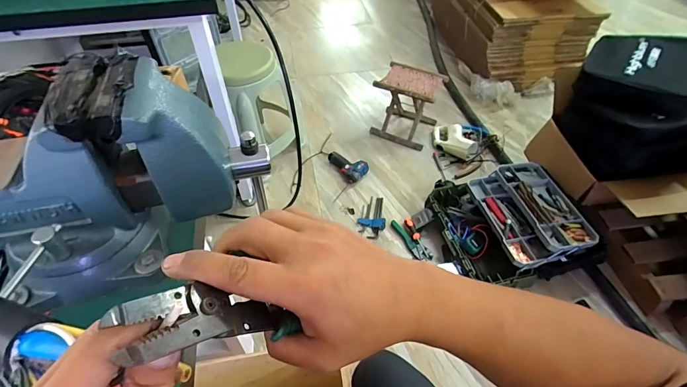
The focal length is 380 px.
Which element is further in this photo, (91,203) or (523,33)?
(523,33)

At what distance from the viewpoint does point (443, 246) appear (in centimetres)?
142.7

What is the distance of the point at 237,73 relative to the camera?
60.22 inches

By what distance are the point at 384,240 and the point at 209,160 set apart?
46.92 inches

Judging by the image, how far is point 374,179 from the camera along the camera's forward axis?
1.732 metres

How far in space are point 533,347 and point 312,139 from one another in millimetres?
1752

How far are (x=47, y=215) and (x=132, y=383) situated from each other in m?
0.280

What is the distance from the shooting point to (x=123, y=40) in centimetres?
232.9

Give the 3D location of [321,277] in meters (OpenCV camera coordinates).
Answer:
(-0.012, 0.046, 0.208)

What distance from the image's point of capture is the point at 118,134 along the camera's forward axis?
30.3 centimetres

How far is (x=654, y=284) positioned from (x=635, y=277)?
54mm

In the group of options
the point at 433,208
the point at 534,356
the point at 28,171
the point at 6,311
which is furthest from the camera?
the point at 433,208

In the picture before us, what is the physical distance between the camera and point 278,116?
2.048 metres

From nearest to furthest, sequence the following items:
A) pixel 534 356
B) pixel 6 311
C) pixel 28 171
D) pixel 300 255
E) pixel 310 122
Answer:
1. pixel 300 255
2. pixel 534 356
3. pixel 6 311
4. pixel 28 171
5. pixel 310 122

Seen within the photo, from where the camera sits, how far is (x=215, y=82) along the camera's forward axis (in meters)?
1.146

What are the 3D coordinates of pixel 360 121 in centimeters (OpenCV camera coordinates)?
(9.1, -38.9, 204.0)

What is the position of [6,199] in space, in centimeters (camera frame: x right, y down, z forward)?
(-30.7, 0.6, 34.4)

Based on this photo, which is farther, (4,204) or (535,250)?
(535,250)

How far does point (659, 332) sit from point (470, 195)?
759mm

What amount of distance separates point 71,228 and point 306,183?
1.344 metres

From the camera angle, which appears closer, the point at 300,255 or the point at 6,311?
the point at 300,255

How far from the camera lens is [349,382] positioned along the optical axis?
67.6cm

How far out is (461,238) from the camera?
1.423 meters
